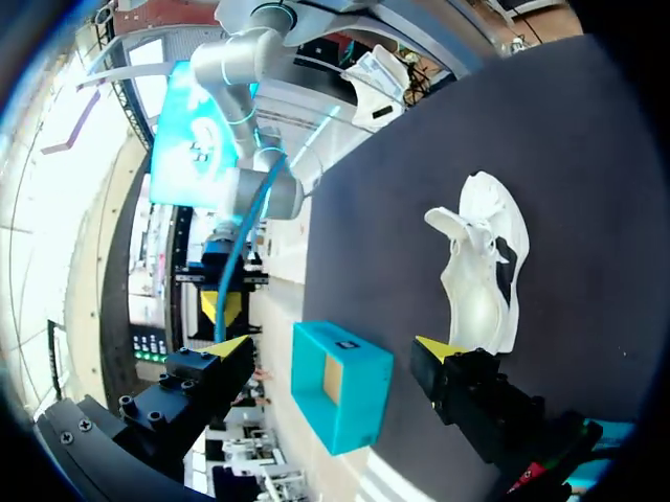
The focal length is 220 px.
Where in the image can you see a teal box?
[340, 382]

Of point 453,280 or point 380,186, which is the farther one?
point 380,186

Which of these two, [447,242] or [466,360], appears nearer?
[466,360]

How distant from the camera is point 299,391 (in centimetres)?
73.4

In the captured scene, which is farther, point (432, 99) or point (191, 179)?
point (191, 179)

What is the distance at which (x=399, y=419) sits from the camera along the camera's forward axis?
1.341ft

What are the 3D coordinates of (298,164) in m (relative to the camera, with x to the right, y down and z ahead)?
(-0.739, -2.007, 4.527)

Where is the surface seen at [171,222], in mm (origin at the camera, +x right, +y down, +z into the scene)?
(-4819, -1020, 5286)

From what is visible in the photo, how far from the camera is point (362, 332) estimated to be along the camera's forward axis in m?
0.604

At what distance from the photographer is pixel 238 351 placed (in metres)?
0.089

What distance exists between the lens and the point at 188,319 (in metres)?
5.943

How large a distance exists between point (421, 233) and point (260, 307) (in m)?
6.194

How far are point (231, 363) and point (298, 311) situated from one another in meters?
3.742

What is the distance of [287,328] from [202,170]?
3523mm

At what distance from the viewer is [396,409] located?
0.428 m

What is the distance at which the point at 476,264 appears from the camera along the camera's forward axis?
0.845ft

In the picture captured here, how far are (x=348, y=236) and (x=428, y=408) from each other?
0.564m

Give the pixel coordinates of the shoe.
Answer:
[483,273]

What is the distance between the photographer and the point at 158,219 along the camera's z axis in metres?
4.894
